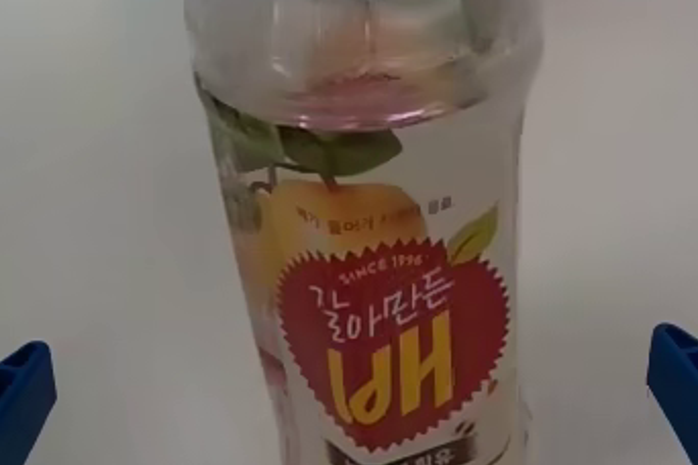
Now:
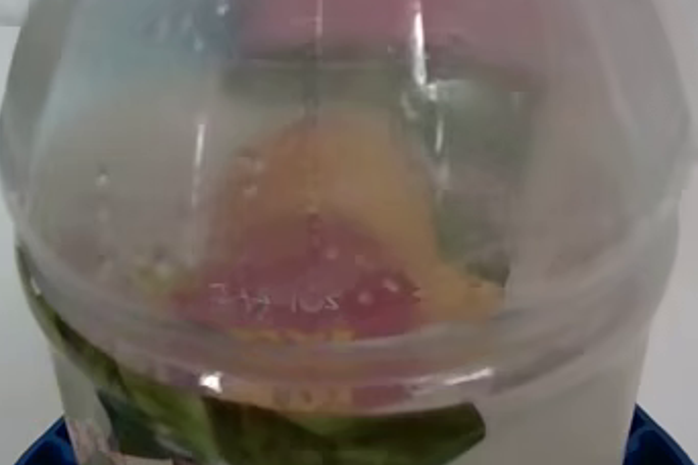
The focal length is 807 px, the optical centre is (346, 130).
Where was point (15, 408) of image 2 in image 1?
[53, 127]
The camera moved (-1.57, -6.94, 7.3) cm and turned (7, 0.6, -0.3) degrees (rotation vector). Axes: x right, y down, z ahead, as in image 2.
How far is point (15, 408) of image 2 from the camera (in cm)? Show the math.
Same point in image 1: (53, 127)
Lens distortion: small
Without the rotation = (53, 127) rotated by (-7, -0.6, 0.3) degrees = (41, 225)
Shift in y = 225 − 408 = -183 px
Pixels from centre = 225 − 130 = 95 px
Depth = (focal length × move down − pixels from centre × move ahead) / shift = (807 × (-6.94) − 95 × 7.3) / (-183) = (-5600.58 − 693.5) / (-183) = -6294.08 / (-183) = 34.4 cm
